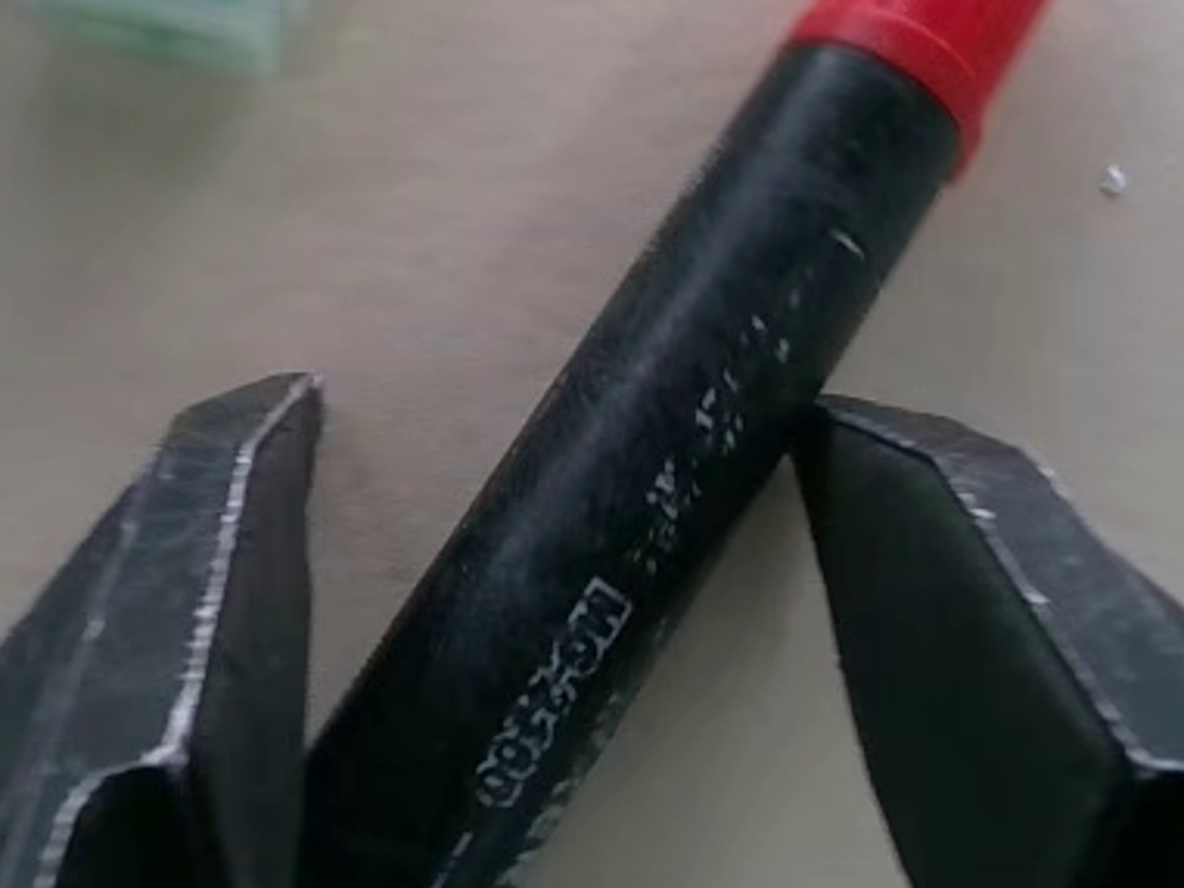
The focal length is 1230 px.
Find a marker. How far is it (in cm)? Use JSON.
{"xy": [483, 709], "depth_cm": 8.5}
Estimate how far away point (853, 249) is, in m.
0.094
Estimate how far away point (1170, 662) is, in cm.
6.2
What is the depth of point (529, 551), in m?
0.087
